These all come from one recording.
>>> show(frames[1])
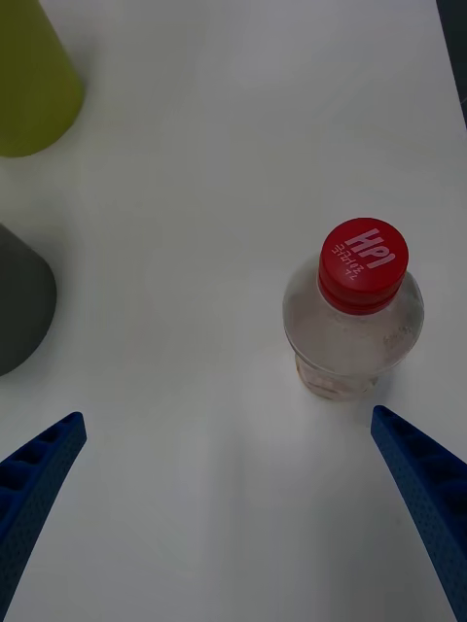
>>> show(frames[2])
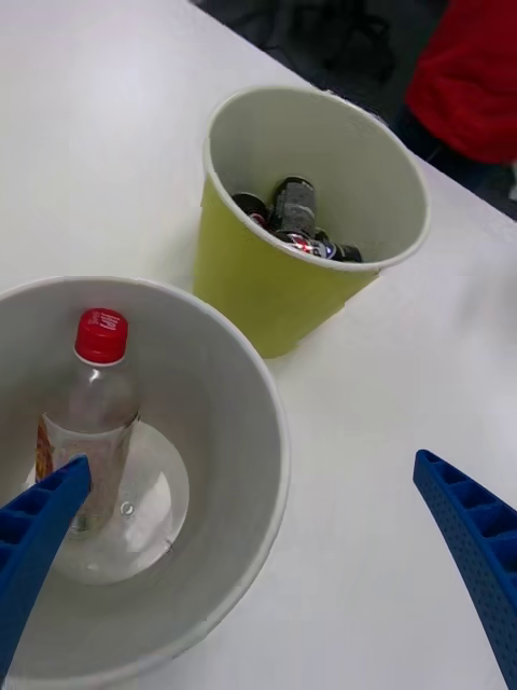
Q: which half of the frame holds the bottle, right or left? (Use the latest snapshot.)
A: Left
